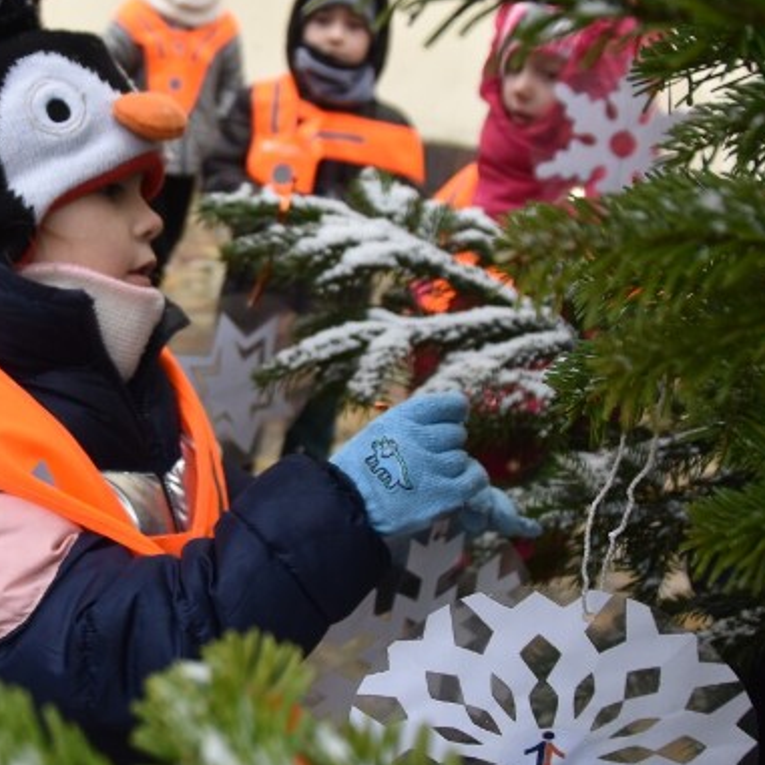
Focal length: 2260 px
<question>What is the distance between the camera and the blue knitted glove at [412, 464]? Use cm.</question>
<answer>135.3 cm</answer>
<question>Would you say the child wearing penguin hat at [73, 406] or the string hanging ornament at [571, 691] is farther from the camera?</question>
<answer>the child wearing penguin hat</answer>
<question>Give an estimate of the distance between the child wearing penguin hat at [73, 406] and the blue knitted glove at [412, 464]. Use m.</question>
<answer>0.249 m</answer>
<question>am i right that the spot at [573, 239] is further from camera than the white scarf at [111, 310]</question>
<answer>no</answer>
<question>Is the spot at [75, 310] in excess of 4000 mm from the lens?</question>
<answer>no</answer>
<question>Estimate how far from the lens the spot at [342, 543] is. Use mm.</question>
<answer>1334 mm</answer>
